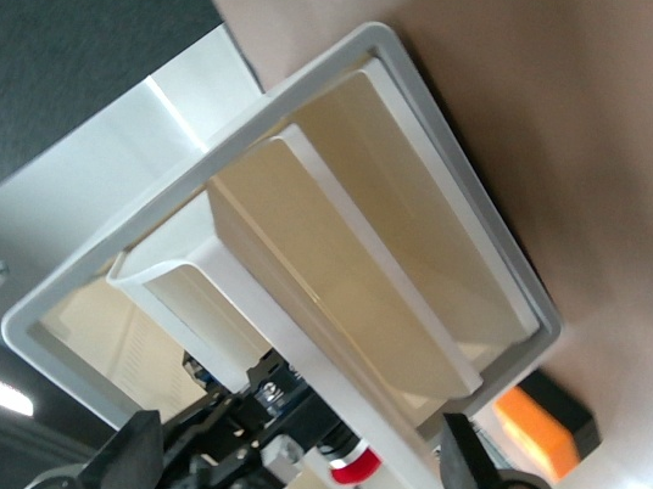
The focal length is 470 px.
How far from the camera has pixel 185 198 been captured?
0.278 m

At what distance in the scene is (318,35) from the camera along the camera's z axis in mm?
421

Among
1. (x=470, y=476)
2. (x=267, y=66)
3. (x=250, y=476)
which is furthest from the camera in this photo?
(x=267, y=66)

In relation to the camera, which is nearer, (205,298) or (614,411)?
(205,298)

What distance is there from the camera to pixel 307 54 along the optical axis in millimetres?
477

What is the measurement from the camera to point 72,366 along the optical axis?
0.286m

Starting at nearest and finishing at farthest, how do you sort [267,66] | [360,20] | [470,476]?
[470,476] < [360,20] < [267,66]

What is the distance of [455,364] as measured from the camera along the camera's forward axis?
362 mm

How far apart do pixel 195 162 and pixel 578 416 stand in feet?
1.415

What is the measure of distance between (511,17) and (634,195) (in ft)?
0.324

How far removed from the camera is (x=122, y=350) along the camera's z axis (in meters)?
0.366

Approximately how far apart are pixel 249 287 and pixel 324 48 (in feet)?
1.028

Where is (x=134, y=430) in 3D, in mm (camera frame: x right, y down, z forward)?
(-55, 53, 133)

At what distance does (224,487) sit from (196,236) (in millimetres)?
153

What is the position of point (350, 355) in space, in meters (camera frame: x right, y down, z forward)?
(0.012, 0.056, 0.234)

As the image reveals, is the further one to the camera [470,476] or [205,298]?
[205,298]

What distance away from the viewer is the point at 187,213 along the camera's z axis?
25.2 centimetres

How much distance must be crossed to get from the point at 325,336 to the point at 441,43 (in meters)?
0.178

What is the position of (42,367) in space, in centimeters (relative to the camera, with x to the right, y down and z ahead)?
(-16.8, 7.3, 27.7)

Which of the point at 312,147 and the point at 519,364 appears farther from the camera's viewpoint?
the point at 519,364

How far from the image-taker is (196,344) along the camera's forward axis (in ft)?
0.991

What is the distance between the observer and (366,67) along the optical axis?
0.295 m

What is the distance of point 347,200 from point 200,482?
7.31 inches
